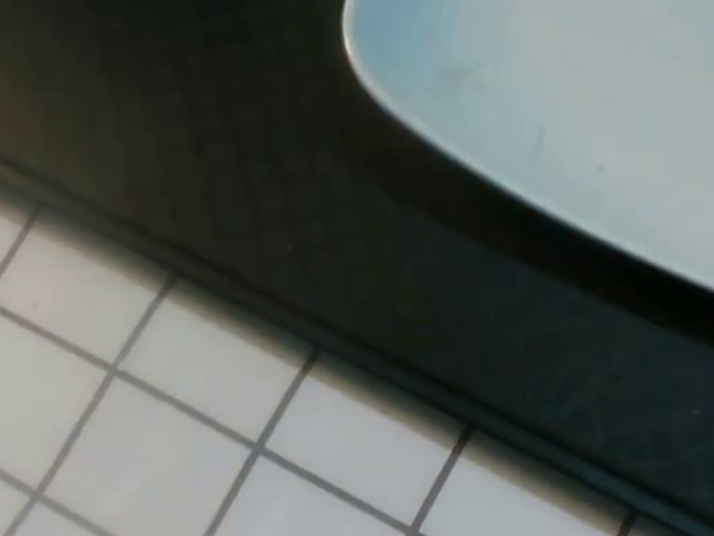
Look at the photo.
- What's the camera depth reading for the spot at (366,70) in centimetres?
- 36.1 centimeters
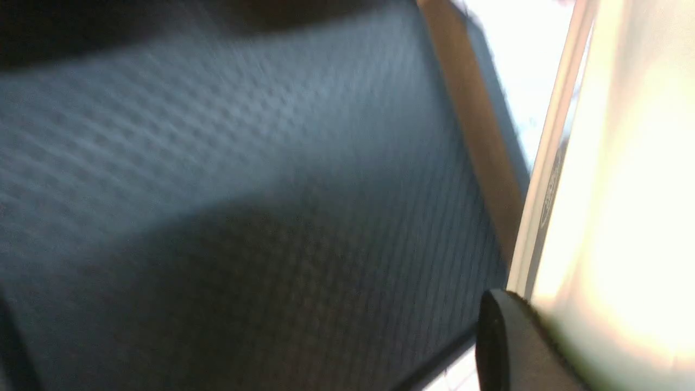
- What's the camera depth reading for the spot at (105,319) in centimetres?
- 24.8 centimeters
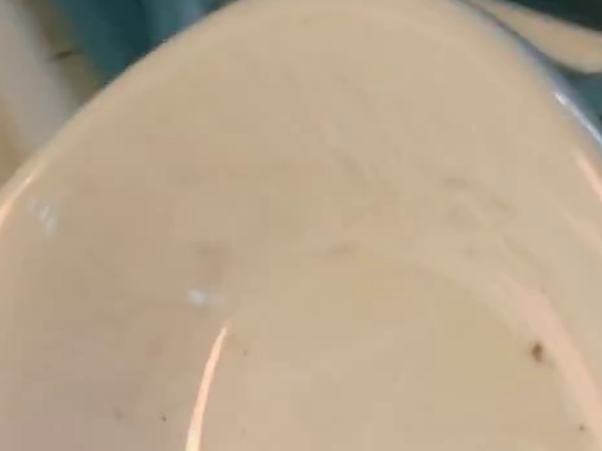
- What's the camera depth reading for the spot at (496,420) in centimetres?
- 15.2 centimeters
